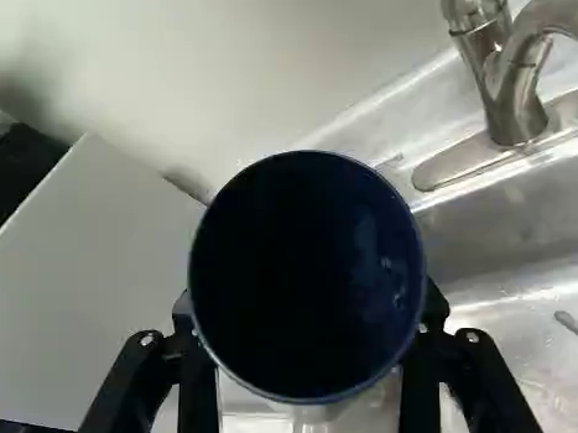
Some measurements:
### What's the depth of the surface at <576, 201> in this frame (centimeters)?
approx. 31.0 cm

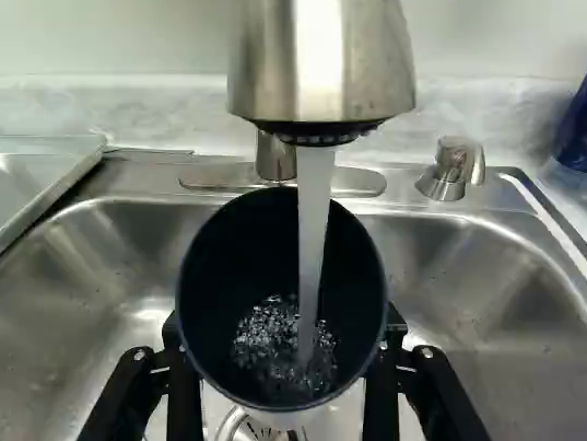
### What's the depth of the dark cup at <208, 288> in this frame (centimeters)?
approx. 13.1 cm

